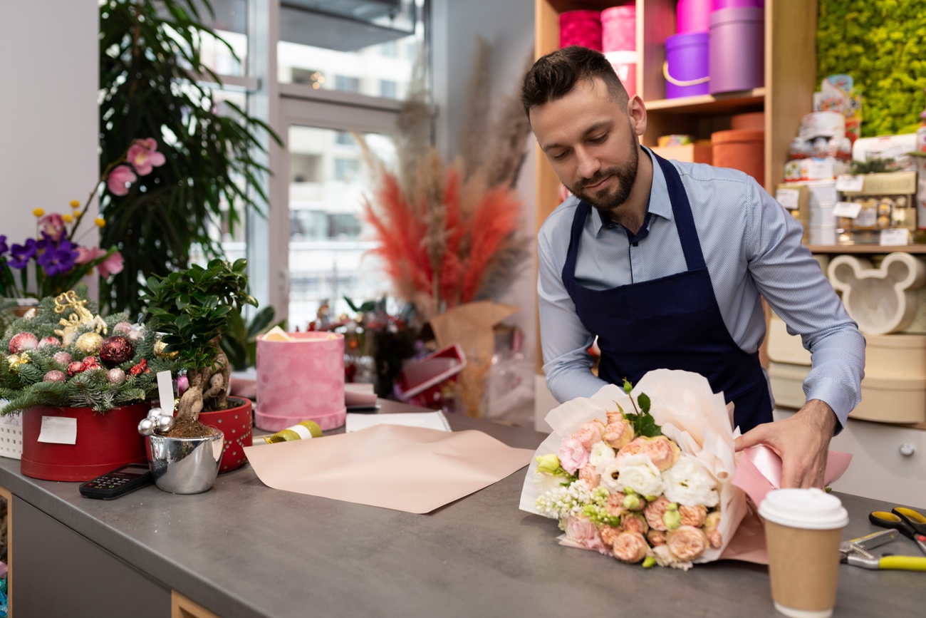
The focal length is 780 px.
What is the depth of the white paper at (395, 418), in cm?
179.7
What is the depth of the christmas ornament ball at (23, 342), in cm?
146.7
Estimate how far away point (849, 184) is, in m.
2.389
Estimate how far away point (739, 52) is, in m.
2.520
